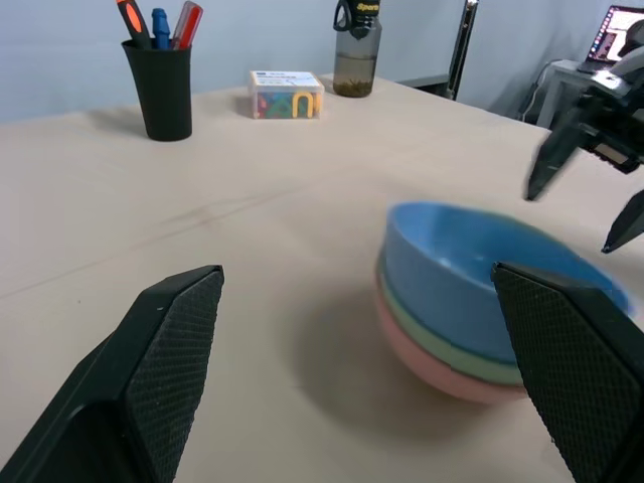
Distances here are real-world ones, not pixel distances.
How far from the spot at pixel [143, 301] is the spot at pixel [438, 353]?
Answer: Approximately 16.4 centimetres.
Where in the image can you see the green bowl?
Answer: [451, 352]
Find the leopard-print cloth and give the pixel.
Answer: I can't find the leopard-print cloth in this picture.
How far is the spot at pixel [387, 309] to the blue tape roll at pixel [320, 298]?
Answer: I can't see the blue tape roll here.
